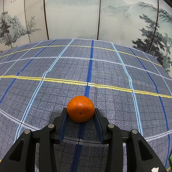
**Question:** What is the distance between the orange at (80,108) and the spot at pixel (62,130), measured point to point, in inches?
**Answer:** about 1.4 inches

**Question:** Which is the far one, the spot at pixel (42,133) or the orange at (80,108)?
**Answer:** the orange at (80,108)

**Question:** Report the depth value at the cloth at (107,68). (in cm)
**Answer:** about 20.7 centimeters

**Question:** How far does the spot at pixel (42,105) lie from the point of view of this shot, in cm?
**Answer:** about 12.6 centimeters

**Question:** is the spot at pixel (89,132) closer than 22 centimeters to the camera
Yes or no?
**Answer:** yes

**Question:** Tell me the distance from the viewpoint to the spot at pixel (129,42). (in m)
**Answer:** about 0.567 meters

